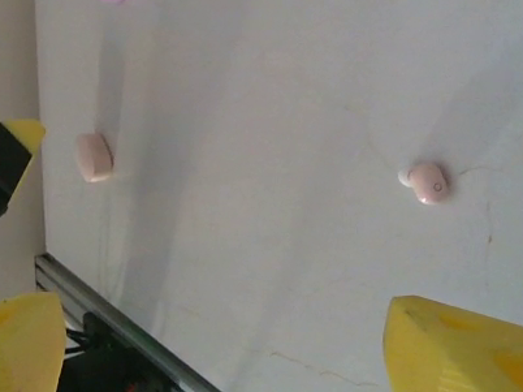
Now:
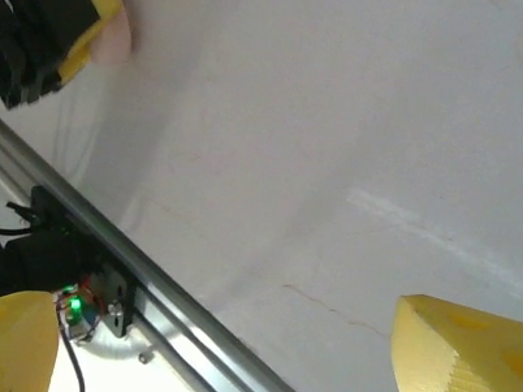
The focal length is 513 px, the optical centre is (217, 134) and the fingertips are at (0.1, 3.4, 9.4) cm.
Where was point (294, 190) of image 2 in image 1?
[263, 271]
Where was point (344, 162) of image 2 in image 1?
[289, 241]
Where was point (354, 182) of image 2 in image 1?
[299, 256]
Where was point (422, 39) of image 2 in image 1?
[314, 141]
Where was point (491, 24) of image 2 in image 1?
[348, 123]
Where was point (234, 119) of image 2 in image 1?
[215, 225]
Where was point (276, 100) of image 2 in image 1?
[239, 205]
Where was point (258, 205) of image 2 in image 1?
[242, 289]
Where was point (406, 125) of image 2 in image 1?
[319, 204]
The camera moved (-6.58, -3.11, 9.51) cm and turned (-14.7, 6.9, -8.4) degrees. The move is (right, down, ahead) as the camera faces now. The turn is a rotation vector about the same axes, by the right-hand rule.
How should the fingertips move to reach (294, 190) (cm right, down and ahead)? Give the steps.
Same point in image 1: (263, 271)
Lens distortion: small
With the camera's turn undone = (263, 271) rotated by (14.7, -6.9, 8.4) degrees = (190, 137)
Parallax in x = 190 − 294 = -104 px
Pixels from centre = 190 − 217 = -27 px
Depth = (focal length × move right − pixels from centre × move ahead) / parallax = (513 × (-6.58) − (-27) × 9.51) / (-104) = (-3375.54 − (-256.77)) / (-104) = -3118.77 / (-104) = 30.0 cm
Right of the camera = (x − centre x) × depth / focal length = (294 − 217) × 30.0 / 513 = 4.5 cm
Down from the camera = (y − centre y) × depth / focal length = (190 − 134) × 30.0 / 513 = 3.3 cm
Offset = (right, down, depth) − fingertips = (4.5, 3.3, 30.0) − (0.1, 3.4, 9.4) = (4.4, -0.1, 20.6) cm
Would the fingertips close on that exact spot? no
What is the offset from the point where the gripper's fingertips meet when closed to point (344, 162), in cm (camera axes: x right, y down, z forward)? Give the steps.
Same point in image 1: (289, 241)
Lens distortion: small
With the camera's turn undone = (289, 241) rotated by (14.7, -6.9, 8.4) degrees = (219, 112)
Parallax in x = 219 − 344 = -125 px
Pixels from centre = 219 − 217 = 2 px
Depth = (focal length × move right − pixels from centre × move ahead) / parallax = (513 × (-6.58) − 2 × 9.51) / (-125) = (-3375.54 − 19.02) / (-125) = -3394.56 / (-125) = 27.2 cm
Right of the camera = (x − centre x) × depth / focal length = (344 − 217) × 27.2 / 513 = 6.7 cm
Down from the camera = (y − centre y) × depth / focal length = (162 − 134) × 27.2 / 513 = 1.5 cm
Offset = (right, down, depth) − fingertips = (6.7, 1.5, 27.2) − (0.1, 3.4, 9.4) = (6.6, -1.9, 17.8) cm
Would the fingertips close on that exact spot? no
